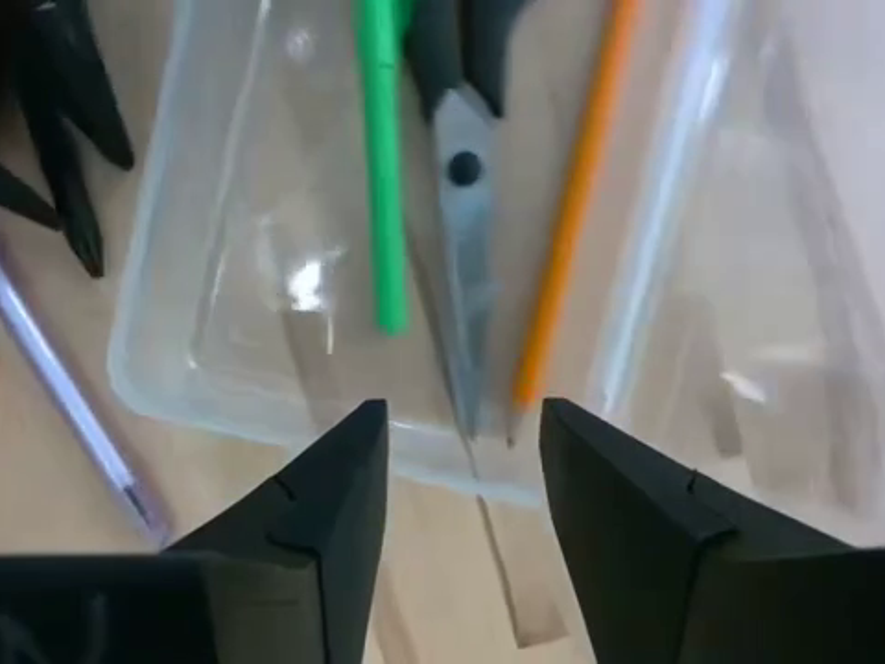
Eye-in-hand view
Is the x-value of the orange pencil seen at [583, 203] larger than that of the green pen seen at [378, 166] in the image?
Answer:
Yes
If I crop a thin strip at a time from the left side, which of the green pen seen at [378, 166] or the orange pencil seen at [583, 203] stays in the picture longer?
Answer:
The orange pencil
